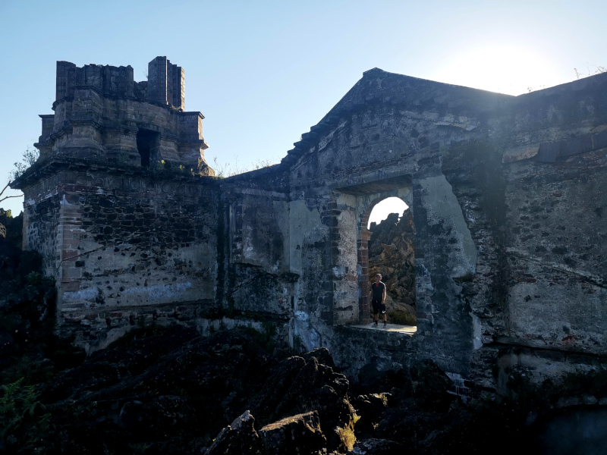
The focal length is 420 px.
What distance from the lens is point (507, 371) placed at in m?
6.16

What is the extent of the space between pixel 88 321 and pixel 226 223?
3.92 m

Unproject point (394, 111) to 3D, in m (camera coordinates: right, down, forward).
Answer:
(1.78, -2.27, 8.09)

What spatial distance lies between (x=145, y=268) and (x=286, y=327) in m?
3.78

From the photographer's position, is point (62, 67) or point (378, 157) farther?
point (62, 67)

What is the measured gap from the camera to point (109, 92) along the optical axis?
11.0m

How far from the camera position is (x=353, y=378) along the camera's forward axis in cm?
827

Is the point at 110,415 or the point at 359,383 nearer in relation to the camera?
the point at 110,415

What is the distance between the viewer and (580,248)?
18.7 ft

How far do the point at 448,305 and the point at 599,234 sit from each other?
7.93 ft

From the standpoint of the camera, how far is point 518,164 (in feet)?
20.7

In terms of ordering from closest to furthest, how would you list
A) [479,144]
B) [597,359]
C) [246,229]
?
[597,359], [479,144], [246,229]

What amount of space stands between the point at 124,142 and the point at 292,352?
22.4ft

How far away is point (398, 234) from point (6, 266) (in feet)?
36.6

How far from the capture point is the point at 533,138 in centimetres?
621

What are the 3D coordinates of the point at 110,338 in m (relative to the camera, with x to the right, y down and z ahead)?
(-4.44, 2.56, 9.55)

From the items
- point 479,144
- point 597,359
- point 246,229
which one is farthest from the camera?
point 246,229

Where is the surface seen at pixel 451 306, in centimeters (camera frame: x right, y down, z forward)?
(247, 133, 696)

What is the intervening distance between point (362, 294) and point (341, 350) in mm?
1430

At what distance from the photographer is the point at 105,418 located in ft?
19.9

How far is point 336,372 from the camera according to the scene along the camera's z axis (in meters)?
6.50

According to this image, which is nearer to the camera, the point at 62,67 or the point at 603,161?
the point at 603,161

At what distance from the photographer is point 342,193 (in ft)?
30.6
